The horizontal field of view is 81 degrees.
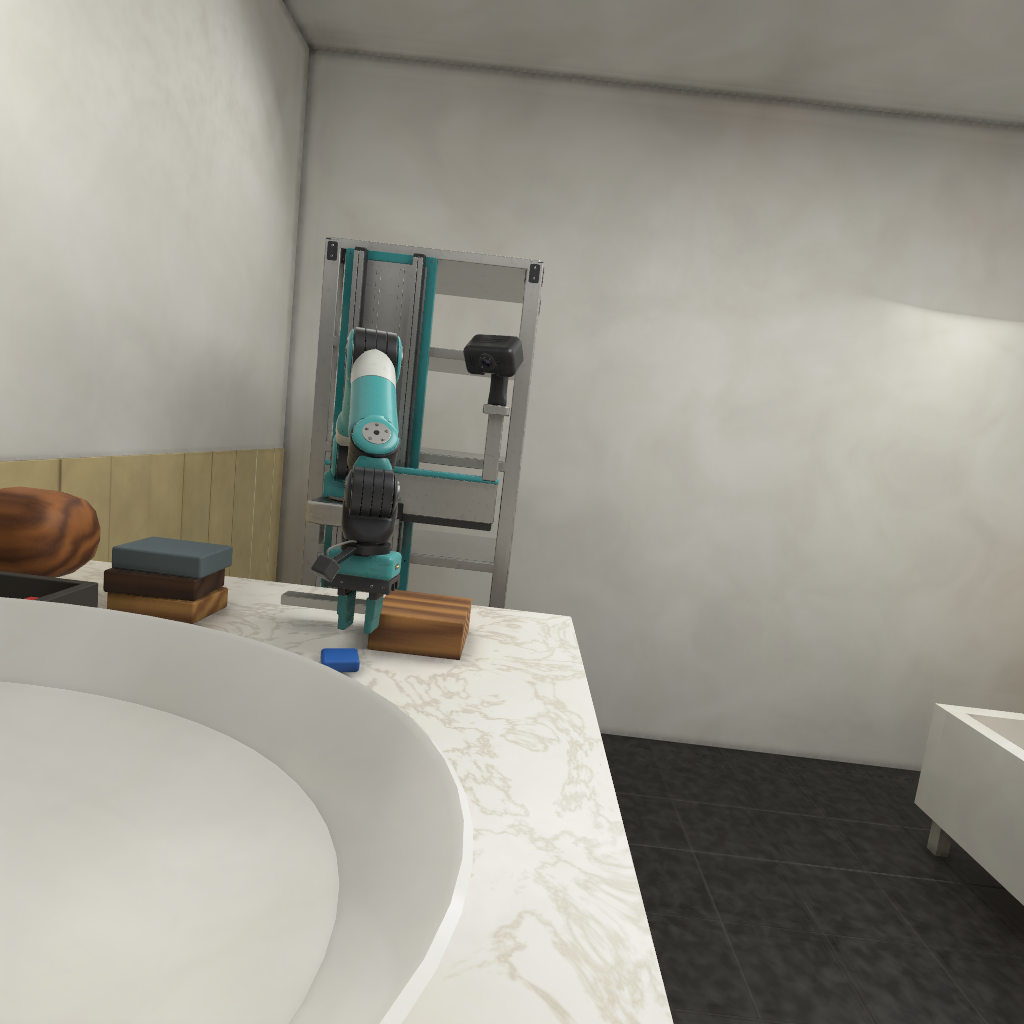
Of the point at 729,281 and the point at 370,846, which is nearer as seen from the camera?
the point at 370,846

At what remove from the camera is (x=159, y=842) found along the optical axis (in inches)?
17.44

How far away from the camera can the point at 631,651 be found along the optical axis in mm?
2587

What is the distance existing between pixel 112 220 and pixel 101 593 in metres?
0.92

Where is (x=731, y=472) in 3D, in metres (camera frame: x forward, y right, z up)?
(2.483, 0.904, 0.163)

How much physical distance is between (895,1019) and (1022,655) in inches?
70.92

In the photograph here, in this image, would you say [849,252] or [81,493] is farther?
[849,252]

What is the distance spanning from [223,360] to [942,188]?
8.966 feet

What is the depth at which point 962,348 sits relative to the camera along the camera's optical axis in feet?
7.88

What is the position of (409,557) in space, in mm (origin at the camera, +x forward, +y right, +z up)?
(1540, -262, -116)

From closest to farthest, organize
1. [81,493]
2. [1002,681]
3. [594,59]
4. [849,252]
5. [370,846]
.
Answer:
[370,846] < [81,493] < [594,59] < [849,252] < [1002,681]

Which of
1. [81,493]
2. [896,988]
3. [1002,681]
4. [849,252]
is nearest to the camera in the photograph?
[81,493]

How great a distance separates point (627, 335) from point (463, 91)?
112.6 cm

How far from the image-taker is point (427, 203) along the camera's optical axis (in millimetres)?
2380

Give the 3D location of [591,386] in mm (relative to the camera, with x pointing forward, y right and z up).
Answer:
(2453, 323, 511)

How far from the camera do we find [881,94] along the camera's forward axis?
220.1cm

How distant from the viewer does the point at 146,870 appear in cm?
41.8

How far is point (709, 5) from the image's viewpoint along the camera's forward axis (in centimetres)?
186.4

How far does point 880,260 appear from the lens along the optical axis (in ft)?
7.77

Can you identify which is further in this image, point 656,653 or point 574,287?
point 656,653

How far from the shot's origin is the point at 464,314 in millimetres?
2429

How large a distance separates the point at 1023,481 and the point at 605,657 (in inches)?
72.83

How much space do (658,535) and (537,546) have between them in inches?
20.00
